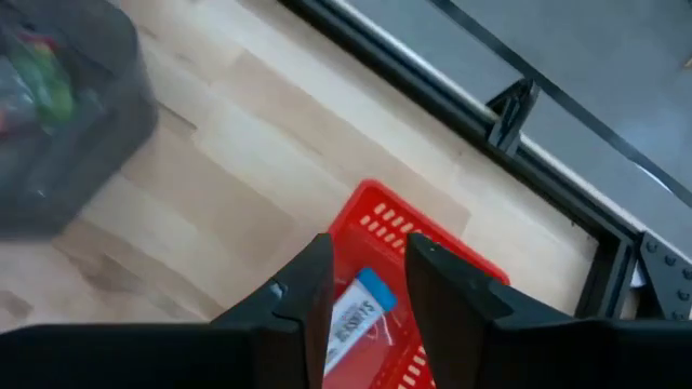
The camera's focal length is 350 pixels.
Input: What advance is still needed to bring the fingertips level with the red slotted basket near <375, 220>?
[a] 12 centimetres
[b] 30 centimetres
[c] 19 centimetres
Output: a
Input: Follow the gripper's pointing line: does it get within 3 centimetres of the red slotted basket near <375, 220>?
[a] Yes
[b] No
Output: b
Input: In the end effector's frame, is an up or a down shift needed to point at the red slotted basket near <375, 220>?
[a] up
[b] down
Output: b
